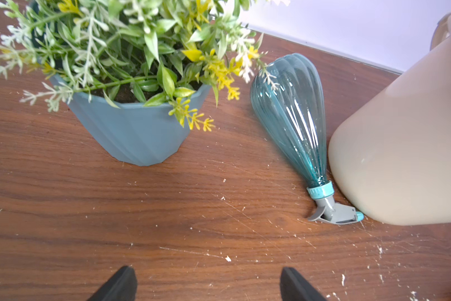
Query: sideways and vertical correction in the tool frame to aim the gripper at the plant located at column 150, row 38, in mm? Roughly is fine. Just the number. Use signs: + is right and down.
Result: (-28, -97)
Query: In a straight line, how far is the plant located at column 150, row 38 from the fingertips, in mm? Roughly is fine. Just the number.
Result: 113
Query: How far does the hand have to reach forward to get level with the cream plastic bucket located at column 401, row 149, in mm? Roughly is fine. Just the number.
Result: 126
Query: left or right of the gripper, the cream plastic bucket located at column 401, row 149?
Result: right
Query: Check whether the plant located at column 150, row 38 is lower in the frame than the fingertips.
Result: no
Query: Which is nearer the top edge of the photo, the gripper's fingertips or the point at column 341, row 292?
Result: the gripper's fingertips
